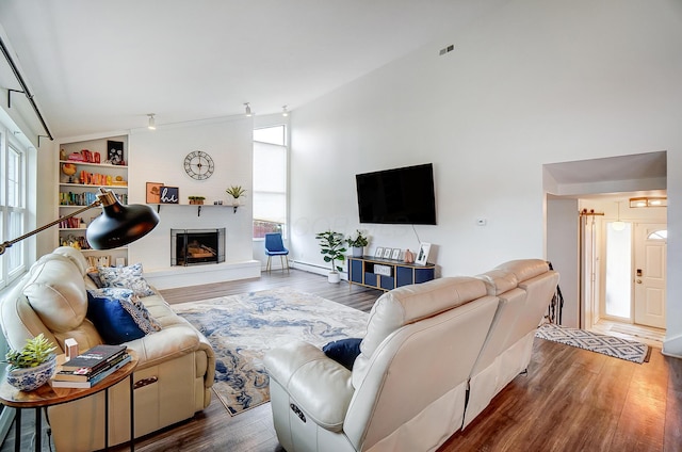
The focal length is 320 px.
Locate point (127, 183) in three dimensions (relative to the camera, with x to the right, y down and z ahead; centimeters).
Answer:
(-382, -75, 570)

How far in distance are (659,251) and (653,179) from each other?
3051 millimetres

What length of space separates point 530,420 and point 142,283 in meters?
3.84

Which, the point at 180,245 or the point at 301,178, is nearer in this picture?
the point at 180,245

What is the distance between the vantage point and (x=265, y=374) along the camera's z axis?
2.73 metres

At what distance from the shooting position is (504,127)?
13.7 ft

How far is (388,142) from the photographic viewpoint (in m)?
5.71

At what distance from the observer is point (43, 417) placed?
6.91 feet

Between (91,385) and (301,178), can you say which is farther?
(301,178)

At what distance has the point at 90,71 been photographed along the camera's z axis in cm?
314

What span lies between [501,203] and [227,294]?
443 cm

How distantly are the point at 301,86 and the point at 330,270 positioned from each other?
12.3 ft

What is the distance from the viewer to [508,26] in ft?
13.4

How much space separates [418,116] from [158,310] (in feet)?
14.9

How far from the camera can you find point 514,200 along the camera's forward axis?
161 inches

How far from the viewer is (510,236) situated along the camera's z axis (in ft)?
13.5

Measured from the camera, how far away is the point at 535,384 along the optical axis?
259cm

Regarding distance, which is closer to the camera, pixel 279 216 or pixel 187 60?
pixel 187 60

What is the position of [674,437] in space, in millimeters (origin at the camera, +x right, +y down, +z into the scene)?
(2043, 1298, 1954)

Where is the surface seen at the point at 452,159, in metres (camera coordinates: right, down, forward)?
(1.66, -0.99, 4.75)

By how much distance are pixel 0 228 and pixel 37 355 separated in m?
2.29

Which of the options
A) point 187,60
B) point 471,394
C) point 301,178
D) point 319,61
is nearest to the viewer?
point 471,394

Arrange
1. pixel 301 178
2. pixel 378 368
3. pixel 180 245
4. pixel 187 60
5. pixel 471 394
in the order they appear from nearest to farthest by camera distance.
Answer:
1. pixel 378 368
2. pixel 471 394
3. pixel 187 60
4. pixel 180 245
5. pixel 301 178
